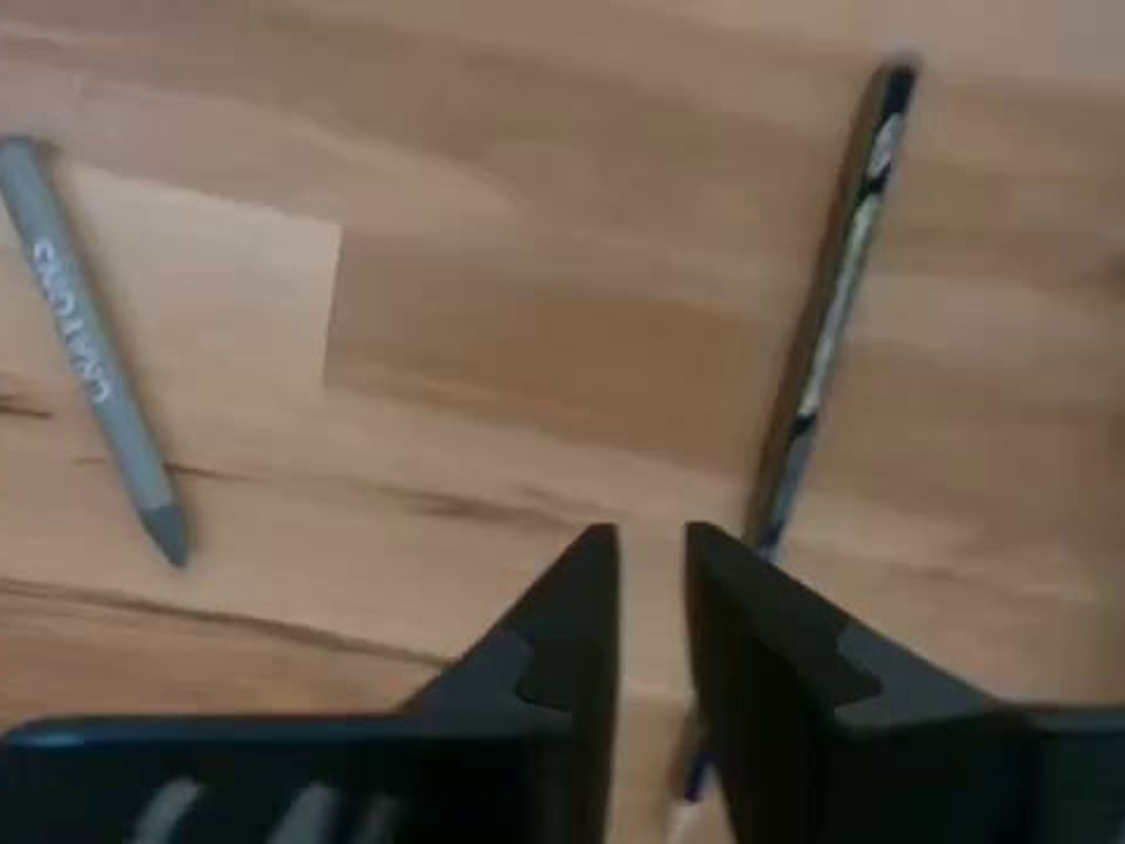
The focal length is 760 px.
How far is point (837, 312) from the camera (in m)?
0.150
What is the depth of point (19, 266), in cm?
15.9
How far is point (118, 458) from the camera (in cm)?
16.4
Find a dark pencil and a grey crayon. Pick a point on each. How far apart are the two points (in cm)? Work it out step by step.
Dark pencil: pixel (830, 305), depth ≈ 15.0 cm
Grey crayon: pixel (87, 341), depth ≈ 15.7 cm
Offset across the image ≈ 15.3 cm
Depth offset = 15.7 - 15.0 = 0.7 cm
Total distance = √(offset across the image² + depth offset²) = √(15.3² + 0.7²) = 15.3 cm
